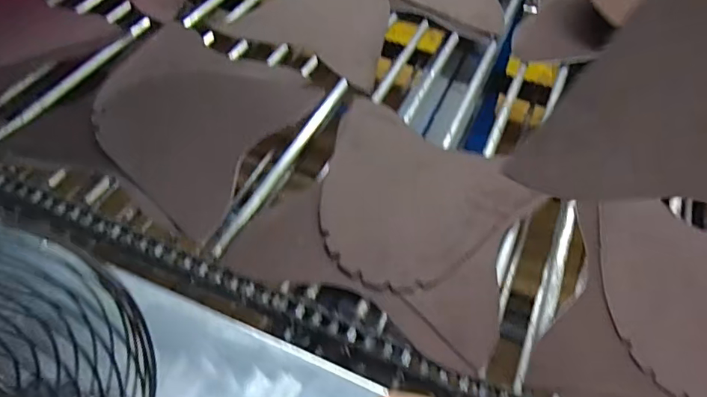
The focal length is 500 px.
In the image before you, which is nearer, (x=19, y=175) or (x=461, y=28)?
(x=19, y=175)

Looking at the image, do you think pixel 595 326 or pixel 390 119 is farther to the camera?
pixel 390 119

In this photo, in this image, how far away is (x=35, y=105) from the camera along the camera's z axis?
692 millimetres

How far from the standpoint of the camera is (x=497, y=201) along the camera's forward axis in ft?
1.888

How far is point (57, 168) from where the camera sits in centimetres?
60.8

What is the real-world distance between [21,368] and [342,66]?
22.36 inches

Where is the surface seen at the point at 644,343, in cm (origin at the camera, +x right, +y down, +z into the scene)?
(28.3, 14.1, 47.1)

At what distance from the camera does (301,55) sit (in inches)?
29.79

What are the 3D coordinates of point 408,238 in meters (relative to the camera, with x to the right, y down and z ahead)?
(0.060, 0.042, 0.529)

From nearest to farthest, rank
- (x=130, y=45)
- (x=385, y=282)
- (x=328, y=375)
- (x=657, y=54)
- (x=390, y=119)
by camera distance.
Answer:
(x=657, y=54) → (x=328, y=375) → (x=385, y=282) → (x=390, y=119) → (x=130, y=45)

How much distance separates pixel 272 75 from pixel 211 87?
8.7 centimetres

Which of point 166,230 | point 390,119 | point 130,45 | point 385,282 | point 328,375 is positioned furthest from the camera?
point 130,45

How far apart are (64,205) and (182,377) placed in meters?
0.276

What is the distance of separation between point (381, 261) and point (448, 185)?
0.411 ft

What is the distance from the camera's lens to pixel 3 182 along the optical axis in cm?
60.8

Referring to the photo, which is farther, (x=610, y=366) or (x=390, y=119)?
(x=390, y=119)

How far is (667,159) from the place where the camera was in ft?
1.097

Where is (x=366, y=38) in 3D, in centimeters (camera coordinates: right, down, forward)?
(2.1, -25.1, 77.4)

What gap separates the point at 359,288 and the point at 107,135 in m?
0.369

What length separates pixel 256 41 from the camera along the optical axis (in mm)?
769

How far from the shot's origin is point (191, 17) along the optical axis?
814 mm

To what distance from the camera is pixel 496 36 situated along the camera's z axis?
77.0cm

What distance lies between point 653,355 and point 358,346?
282mm
